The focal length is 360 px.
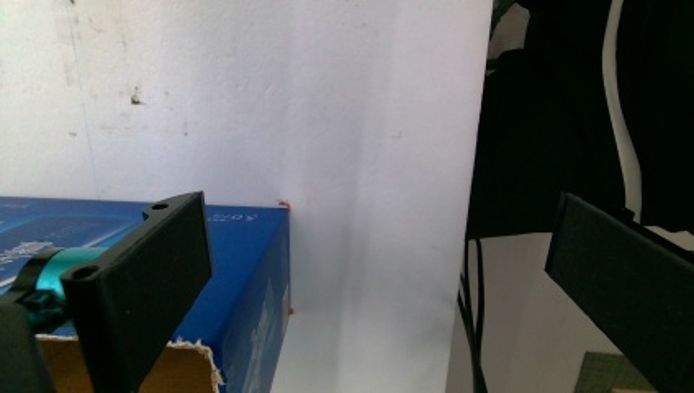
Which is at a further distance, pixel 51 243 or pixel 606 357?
pixel 606 357

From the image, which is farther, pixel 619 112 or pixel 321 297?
pixel 619 112

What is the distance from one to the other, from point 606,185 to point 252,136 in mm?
357

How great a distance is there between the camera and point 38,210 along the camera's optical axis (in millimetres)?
251

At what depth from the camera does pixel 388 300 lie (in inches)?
12.01

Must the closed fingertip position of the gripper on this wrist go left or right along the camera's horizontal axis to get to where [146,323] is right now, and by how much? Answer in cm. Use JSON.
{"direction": "left", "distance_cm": 4.9}

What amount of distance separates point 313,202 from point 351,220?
33 mm

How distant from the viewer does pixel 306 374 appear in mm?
325

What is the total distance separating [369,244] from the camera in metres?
0.292

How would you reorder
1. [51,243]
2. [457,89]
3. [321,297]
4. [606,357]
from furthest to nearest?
[606,357]
[321,297]
[457,89]
[51,243]

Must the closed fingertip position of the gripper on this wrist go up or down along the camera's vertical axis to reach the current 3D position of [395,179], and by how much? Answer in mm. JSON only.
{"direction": "up", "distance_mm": 21}

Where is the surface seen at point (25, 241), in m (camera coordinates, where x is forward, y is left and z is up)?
(0.198, 0.180, -0.025)

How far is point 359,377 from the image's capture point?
0.325m

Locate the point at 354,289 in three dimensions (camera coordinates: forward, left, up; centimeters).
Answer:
(30.2, -0.6, -7.8)

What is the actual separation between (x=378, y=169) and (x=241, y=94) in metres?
0.117

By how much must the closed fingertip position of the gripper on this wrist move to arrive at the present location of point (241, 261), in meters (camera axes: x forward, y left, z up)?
(0.078, 0.067, -0.027)

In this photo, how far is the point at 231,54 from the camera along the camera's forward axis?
255 millimetres

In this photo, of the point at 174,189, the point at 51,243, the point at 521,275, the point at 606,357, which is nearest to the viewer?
the point at 51,243

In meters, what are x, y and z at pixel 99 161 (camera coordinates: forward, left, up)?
(0.275, 0.194, 0.028)

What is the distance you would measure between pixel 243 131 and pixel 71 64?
5.20 inches

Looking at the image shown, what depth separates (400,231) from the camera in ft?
0.948

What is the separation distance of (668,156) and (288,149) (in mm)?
348

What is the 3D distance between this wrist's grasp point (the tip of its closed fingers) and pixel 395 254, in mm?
187

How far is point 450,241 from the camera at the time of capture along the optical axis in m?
0.291

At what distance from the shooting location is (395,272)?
29.8 cm

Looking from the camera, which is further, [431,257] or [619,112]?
[619,112]
